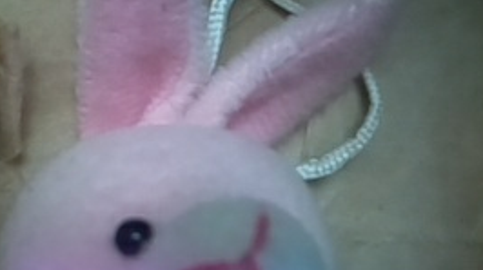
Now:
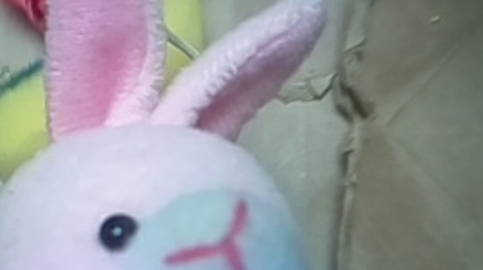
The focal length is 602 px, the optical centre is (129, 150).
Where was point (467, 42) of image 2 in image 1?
[246, 23]
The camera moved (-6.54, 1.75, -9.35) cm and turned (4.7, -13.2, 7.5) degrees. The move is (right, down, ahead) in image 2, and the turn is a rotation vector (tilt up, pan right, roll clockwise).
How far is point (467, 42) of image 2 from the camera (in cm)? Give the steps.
Match in image 1: (246, 23)
Lens distortion: too large to triangulate
Depth by eye ≈ 16.6 cm
